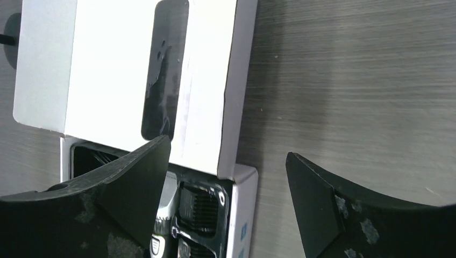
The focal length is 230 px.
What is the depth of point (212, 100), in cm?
21.7
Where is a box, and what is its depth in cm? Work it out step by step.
Pixel: (95, 56)
Edges: (17, 60), (244, 89)
Apparent size = √((244 - 17)² + (89 - 60)²) = 229 px
Actual size ≈ 26.6 cm
Depth = focal length · actual size / apparent size = 230 · 26.6 / 229 = 26.7 cm
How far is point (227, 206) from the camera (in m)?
0.220
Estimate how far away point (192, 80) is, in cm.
22.7
